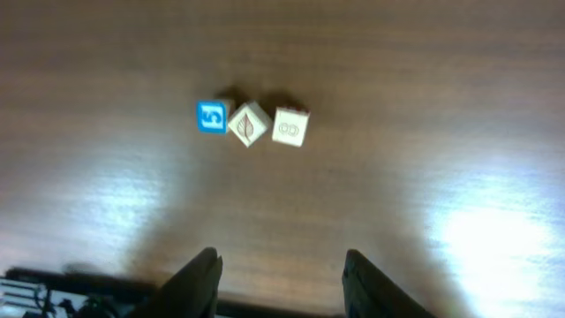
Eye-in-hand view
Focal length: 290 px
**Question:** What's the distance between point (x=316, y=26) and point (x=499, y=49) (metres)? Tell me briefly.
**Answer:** 0.170 m or so.

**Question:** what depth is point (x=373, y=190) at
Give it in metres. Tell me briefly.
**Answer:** 0.324 m, roughly.

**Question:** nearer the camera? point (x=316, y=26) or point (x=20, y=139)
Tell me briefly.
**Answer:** Going with point (x=316, y=26).

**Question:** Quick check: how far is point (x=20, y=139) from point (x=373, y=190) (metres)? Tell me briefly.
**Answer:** Straight line: 0.479 m.

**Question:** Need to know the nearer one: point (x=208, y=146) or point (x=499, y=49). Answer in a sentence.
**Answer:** Point (x=499, y=49) is the nearer one.

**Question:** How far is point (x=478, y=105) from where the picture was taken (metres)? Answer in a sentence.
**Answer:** It's about 0.278 m away.

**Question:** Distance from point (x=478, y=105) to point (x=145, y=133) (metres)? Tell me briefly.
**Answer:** Estimated: 0.373 m.

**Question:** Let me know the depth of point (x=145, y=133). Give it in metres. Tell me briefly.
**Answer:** Looks like 0.357 m.

